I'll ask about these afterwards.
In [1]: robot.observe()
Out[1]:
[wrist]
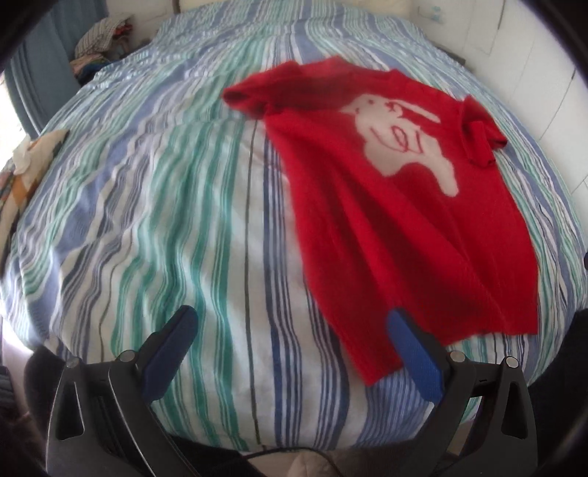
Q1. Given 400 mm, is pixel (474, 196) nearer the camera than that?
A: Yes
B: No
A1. A

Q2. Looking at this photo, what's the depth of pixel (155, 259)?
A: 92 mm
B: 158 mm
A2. B

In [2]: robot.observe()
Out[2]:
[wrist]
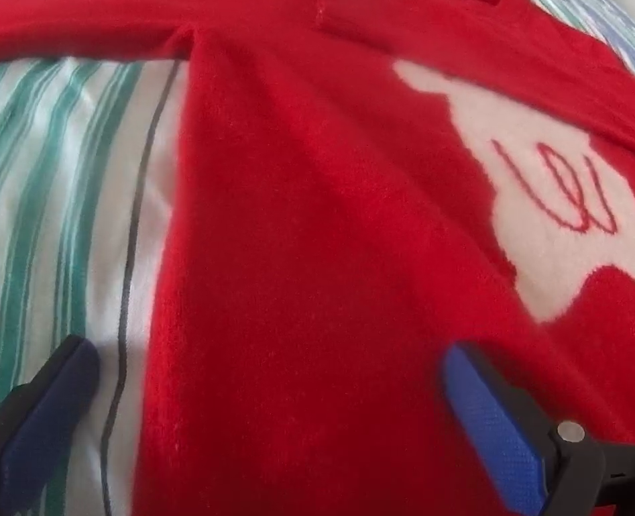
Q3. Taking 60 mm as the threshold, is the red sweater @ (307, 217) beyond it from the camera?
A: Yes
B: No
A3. A

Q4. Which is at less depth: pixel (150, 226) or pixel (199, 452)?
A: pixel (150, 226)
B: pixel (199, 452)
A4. B

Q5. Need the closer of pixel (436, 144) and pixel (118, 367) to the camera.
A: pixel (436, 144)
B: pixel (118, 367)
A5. B

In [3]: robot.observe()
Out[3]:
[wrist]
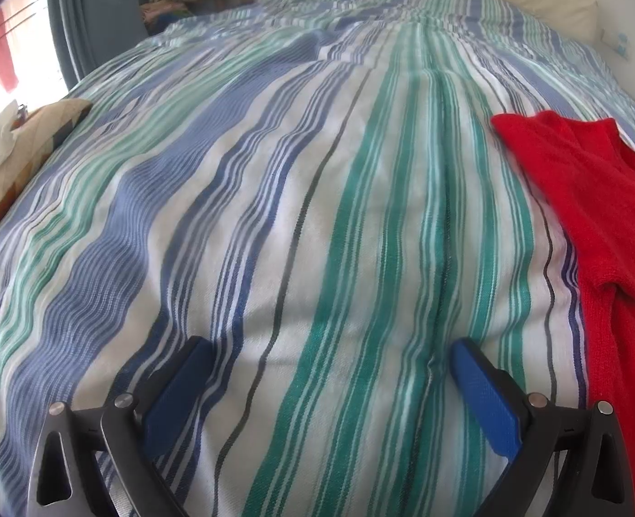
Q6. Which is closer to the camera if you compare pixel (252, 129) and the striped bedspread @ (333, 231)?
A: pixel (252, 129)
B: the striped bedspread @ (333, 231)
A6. B

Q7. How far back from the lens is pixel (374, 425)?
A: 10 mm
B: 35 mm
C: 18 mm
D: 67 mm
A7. D

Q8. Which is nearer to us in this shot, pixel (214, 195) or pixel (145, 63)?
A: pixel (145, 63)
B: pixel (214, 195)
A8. B

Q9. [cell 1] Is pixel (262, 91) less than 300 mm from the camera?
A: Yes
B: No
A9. A

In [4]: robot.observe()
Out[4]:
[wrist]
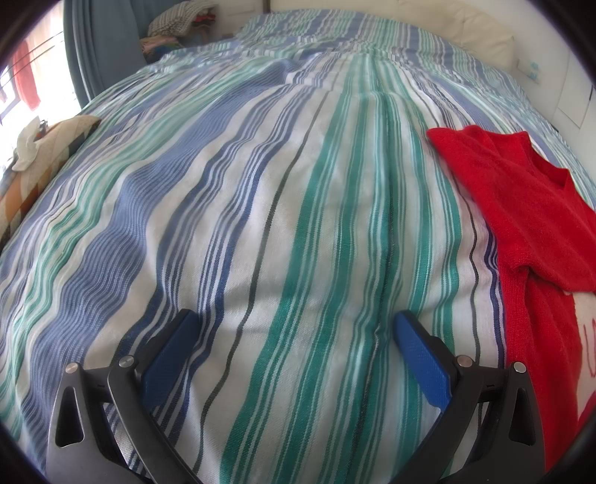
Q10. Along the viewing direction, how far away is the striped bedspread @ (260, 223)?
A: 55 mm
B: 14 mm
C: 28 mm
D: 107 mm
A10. D

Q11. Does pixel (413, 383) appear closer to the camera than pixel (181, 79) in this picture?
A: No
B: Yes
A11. B

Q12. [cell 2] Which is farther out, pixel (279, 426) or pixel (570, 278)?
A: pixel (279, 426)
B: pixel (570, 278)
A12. B

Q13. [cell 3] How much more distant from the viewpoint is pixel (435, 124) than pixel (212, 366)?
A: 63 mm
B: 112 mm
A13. A

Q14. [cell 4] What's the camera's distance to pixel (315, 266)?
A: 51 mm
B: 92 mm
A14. B

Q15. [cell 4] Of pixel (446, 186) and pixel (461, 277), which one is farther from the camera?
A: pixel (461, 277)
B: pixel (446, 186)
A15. B

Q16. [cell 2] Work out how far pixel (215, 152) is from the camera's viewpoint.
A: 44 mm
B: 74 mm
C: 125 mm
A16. C

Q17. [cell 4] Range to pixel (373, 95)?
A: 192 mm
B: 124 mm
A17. A

